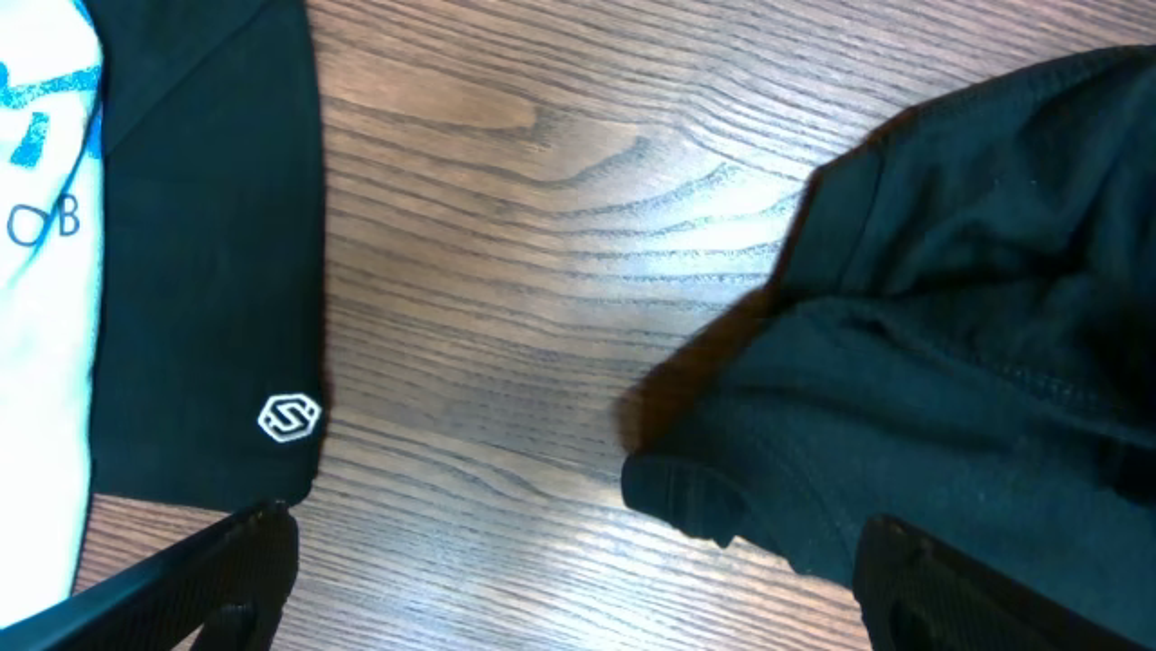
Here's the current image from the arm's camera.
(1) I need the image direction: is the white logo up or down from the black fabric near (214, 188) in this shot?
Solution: Down
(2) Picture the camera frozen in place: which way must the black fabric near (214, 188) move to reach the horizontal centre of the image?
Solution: Right
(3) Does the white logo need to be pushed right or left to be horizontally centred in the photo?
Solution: Right
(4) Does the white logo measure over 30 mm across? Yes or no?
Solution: No
